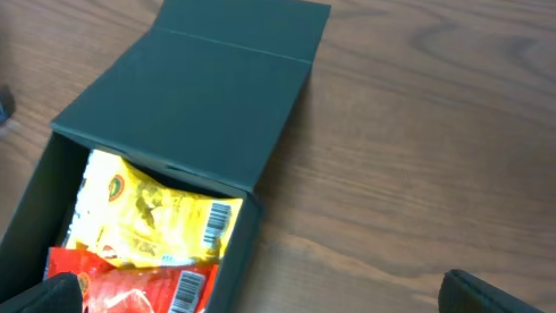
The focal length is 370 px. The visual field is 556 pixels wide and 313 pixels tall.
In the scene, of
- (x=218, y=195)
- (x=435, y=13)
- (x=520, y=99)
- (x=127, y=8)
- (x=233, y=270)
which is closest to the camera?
(x=233, y=270)

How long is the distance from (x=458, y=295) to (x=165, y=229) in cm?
28.0

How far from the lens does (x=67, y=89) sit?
1.406 feet

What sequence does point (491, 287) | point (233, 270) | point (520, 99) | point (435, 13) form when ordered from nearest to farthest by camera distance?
point (491, 287)
point (233, 270)
point (520, 99)
point (435, 13)

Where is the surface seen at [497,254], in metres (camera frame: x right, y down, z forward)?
(0.198, 0.089, 0.342)

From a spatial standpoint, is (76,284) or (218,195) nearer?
(76,284)

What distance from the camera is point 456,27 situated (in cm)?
41.0

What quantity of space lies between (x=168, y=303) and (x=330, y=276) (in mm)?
149

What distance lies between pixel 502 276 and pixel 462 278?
30.3 centimetres

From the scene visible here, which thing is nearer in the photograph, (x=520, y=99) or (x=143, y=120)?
(x=143, y=120)

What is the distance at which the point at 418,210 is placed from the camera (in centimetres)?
35.8

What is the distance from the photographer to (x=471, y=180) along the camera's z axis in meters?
0.362

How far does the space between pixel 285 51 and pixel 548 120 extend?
27.2cm

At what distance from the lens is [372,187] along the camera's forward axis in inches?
14.47

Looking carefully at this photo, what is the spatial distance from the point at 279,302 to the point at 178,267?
0.333 ft

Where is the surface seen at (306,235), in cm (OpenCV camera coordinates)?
(2.7, 7.7, 35.9)

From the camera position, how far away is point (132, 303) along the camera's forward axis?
29.0 centimetres

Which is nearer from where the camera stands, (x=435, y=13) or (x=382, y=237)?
(x=382, y=237)

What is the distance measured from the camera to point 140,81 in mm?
370

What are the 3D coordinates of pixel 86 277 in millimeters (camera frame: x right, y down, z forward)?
(-172, 109, 318)

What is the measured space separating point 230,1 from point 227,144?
8.47 inches

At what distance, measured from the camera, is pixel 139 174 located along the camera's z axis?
13.60 inches

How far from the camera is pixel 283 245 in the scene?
1.174ft
